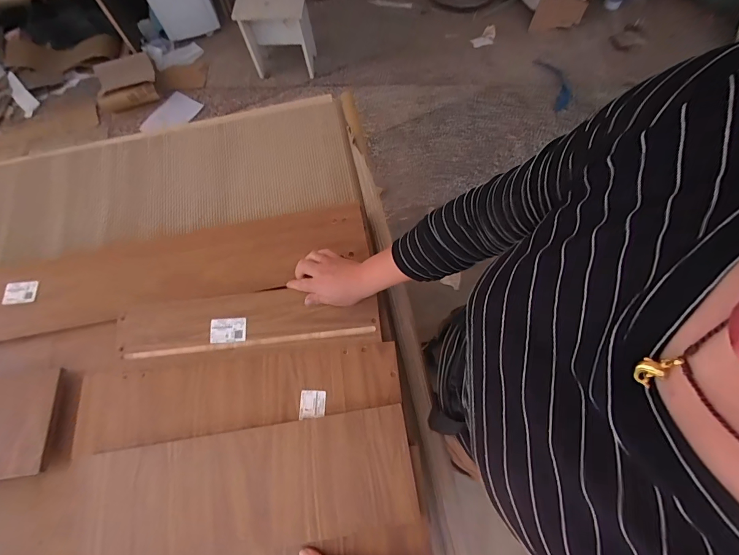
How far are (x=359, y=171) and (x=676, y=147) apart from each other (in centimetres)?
62.1

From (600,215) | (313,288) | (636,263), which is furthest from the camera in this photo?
(313,288)

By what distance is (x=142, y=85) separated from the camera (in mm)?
1719

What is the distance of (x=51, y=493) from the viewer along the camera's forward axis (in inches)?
21.64

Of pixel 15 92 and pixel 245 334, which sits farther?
pixel 15 92

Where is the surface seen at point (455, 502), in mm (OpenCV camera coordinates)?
(132, 347, 567)

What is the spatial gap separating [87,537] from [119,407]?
17.7 centimetres

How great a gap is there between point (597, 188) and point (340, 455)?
485 mm

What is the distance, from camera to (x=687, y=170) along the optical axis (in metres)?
0.204

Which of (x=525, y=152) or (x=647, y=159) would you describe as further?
(x=525, y=152)

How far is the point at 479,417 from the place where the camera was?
291 mm

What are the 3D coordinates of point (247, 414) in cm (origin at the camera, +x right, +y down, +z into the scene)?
(-19.2, 21.5, 58.0)

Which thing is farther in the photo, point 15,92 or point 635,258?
point 15,92

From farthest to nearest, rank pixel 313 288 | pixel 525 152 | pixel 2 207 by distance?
pixel 525 152 > pixel 2 207 > pixel 313 288

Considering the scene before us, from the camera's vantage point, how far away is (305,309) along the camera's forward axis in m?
0.628

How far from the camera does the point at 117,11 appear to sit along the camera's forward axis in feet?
5.847

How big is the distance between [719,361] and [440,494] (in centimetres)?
49.5

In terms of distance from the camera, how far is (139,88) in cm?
171.4

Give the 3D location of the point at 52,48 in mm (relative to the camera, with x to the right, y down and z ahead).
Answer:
(-1524, -1098, 1769)

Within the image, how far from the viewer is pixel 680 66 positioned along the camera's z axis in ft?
0.740

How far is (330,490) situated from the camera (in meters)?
0.532

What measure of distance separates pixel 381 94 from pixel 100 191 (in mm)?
1398

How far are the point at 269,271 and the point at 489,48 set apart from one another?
1.875m
